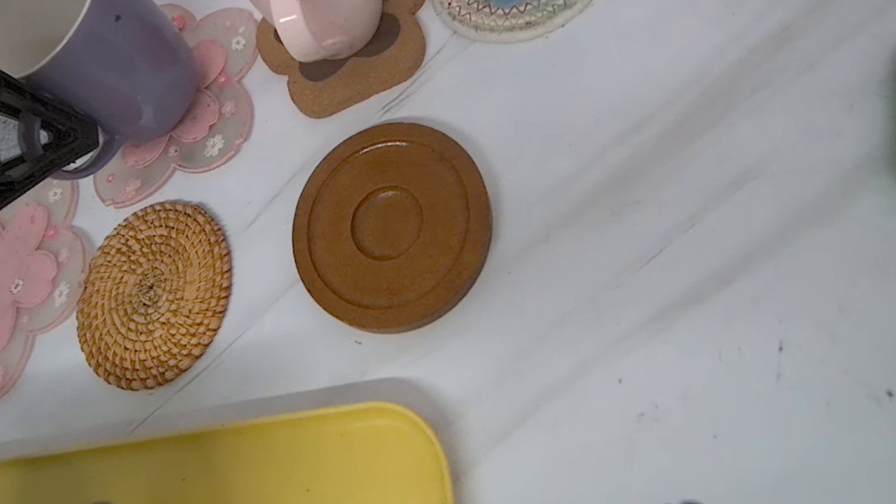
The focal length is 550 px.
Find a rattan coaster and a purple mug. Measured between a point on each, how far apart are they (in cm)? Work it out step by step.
Rattan coaster: pixel (158, 283), depth ≈ 33.3 cm
Purple mug: pixel (76, 30), depth ≈ 27.9 cm
Difference in the image plane ≈ 12.6 cm
Depth difference = 33.3 − 27.9 = 5.4 cm
Total distance = √(difference in the image plane² + depth difference²) = √(12.6² + 5.4²) = 13.7 cm
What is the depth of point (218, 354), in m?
0.310
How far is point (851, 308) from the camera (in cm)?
22.8
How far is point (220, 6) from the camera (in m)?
0.403
